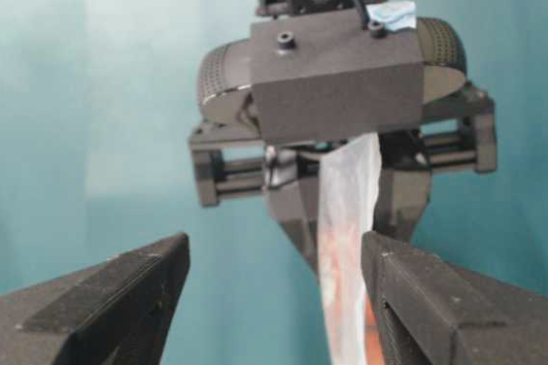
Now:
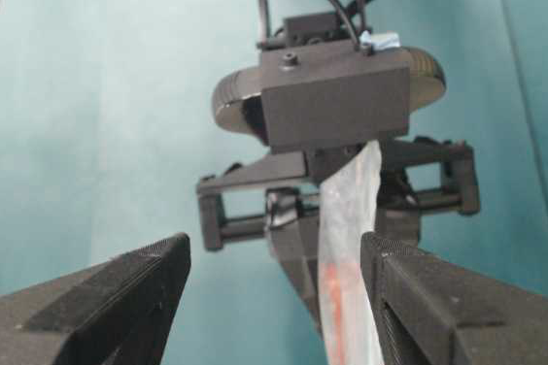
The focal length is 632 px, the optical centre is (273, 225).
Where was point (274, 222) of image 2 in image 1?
[273, 181]
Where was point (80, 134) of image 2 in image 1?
[65, 32]
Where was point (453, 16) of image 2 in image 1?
out of view
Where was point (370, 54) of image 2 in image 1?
[379, 36]
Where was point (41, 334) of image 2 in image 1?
on the gripper
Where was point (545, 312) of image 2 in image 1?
on the gripper
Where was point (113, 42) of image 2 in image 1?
out of view
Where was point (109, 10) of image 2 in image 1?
out of view
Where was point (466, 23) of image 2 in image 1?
out of view
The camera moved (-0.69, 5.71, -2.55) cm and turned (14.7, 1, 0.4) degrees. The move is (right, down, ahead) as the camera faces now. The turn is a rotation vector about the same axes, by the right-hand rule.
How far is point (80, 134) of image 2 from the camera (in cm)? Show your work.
Same point in image 1: (65, 32)
Lens distortion: small
With the camera's turn undone = (65, 32) rotated by (-14.7, -1, -0.4) degrees = (61, 201)
Disparity in y = 201 − 134 = 67 px
Pixels from centre = 201 − 225 = -24 px
Depth = (focal length × move down − pixels from centre × move ahead) / disparity = (632 × 5.71 − (-24) × (-2.55)) / 67 = (3608.72 − 61.2) / 67 = 3547.52 / 67 = 52.9 cm
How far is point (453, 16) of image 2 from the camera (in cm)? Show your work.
Same point in image 1: out of view, so can't triangulate
Estimated depth ≈ 51.6 cm
